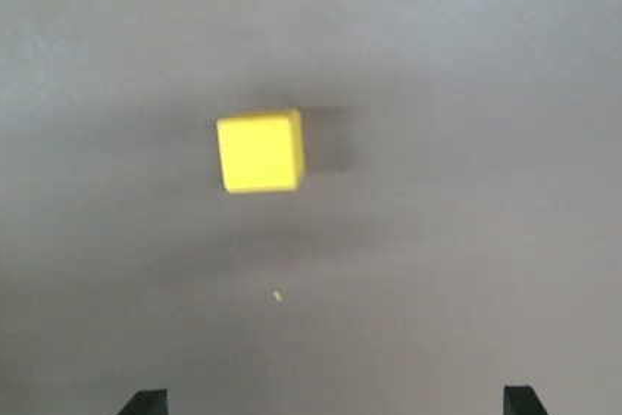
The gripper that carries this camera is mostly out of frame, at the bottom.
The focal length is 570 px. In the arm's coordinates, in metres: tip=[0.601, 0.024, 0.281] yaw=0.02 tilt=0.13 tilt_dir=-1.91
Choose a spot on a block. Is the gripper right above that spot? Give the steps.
Block: pixel (261, 143)
Spot straight below the gripper: (373, 180)
Offset right in the image ≈ -0.070 m
Offset up in the image ≈ 0.039 m
Image right, in the arm's axes = (cos(yaw), sin(yaw)) = (cos(0.02), sin(0.02)) = (1.000, 0.020)
Image up, in the arm's axes = (-sin(yaw), cos(yaw)) = (-0.020, 1.000)
Move = offset right × image right + offset up × image up = -0.070 × (1.000, 0.020) + 0.039 × (-0.020, 1.000) = (-0.071, 0.038) m
New position = tip + move = (0.601, 0.024) + (-0.071, 0.038) = (0.530, 0.062) m
Distance to move = √((-0.071)² + 0.038²) = 0.081 m
Lined up (within 0.02 m)? 0.081 ≥ 0.02, so no
